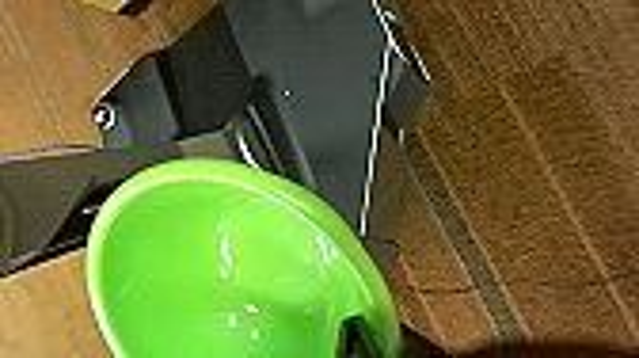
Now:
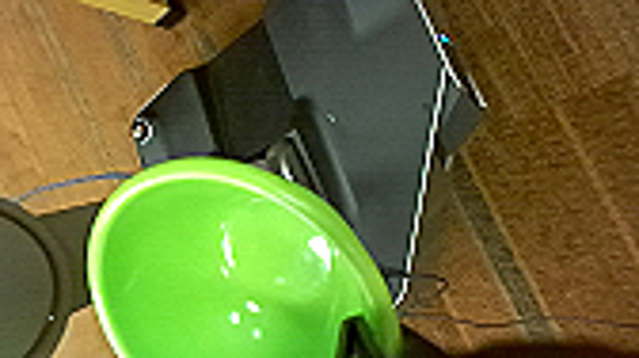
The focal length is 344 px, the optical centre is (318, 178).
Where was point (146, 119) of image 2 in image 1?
[108, 104]
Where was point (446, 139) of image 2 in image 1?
[396, 112]
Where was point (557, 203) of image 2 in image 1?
[504, 176]
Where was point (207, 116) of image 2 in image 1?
[169, 97]
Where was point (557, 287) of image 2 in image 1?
[506, 255]
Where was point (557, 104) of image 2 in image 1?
[501, 83]
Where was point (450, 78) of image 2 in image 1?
[393, 49]
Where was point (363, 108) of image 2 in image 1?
[316, 83]
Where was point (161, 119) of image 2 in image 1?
[123, 103]
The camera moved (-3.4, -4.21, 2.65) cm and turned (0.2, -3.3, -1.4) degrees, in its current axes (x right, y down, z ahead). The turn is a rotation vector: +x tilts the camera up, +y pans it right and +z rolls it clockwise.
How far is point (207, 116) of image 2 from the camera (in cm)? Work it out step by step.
Match in image 1: (169, 97)
Lens distortion: small
Without the rotation = (169, 97) rotated by (-0.2, 3.3, 1.4) degrees = (194, 97)
Parallax in y = 97 - 116 = -19 px
Pixels from centre = 97 - 178 = -81 px
Depth = (focal length · move down - pixels from centre · move ahead) / parallax = (344 · (-4.21) - (-81) · 2.65) / (-19) = (-1448.24 - (-214.65)) / (-19) = -1233.59 / (-19) = 64.9 cm
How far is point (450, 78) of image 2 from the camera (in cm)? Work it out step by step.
Match in image 1: (393, 49)
Lens distortion: small
Without the rotation = (393, 49) rotated by (-0.2, 3.3, 1.4) degrees = (417, 51)
Parallax in x = 417 - 450 = -33 px
Pixels from centre = 417 - 318 = 99 px
Depth = (focal length · move right - pixels from centre · move ahead) / parallax = (344 · (-3.4) - 99 · 2.65) / (-33) = (-1169.6 - 262.35) / (-33) = -1431.95 / (-33) = 43.4 cm
